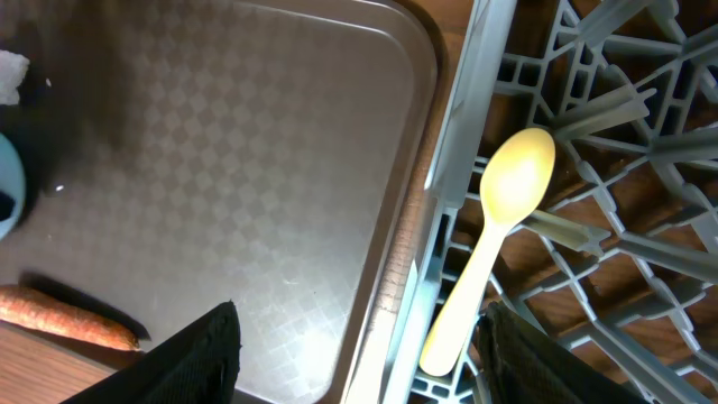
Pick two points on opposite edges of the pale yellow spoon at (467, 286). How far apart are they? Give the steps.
Real size ≈ 15.3 cm
Opposite edges: (429, 372), (537, 129)
Size in pixels = √((537 − 429)² + (372 − 129)²) = 266 px
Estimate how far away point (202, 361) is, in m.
0.076
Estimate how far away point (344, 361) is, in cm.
24.9
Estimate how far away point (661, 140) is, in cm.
18.5
